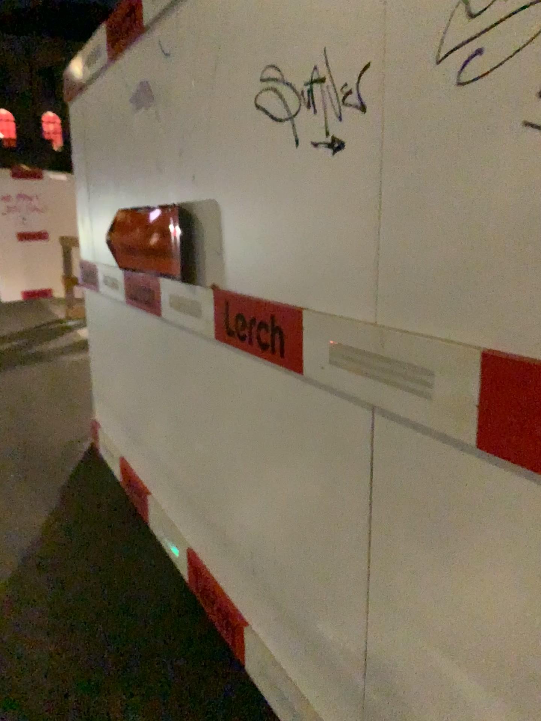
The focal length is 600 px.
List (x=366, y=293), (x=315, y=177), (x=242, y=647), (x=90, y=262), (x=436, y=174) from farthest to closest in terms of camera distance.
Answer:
(x=90, y=262), (x=242, y=647), (x=315, y=177), (x=366, y=293), (x=436, y=174)

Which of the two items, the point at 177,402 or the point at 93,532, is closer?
the point at 177,402

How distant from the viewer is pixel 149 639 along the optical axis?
1949mm

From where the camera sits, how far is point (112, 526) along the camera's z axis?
266 centimetres

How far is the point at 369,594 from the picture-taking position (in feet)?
3.98

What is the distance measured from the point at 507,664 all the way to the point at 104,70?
254 cm

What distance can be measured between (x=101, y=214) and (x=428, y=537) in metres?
2.29

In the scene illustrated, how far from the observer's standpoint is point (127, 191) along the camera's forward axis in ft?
8.06

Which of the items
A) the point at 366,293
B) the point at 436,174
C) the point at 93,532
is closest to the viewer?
the point at 436,174

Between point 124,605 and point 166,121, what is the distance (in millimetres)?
1649

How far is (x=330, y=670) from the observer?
1.39 meters

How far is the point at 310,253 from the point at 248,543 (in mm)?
898

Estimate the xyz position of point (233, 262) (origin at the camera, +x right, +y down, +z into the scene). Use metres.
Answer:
(-0.10, -0.25, 1.63)

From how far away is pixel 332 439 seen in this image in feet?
4.17

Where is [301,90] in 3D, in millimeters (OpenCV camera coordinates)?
(65, -534, 1230)

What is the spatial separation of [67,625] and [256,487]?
0.93 m

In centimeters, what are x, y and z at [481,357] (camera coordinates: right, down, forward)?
(30, 1, 86)

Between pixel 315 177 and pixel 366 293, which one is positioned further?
pixel 315 177

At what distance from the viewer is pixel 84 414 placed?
4133 millimetres

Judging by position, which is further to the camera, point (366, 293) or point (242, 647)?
point (242, 647)

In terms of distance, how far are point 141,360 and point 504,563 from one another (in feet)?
6.21

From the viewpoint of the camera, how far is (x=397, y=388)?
3.39 ft

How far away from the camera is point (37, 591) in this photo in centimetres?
221
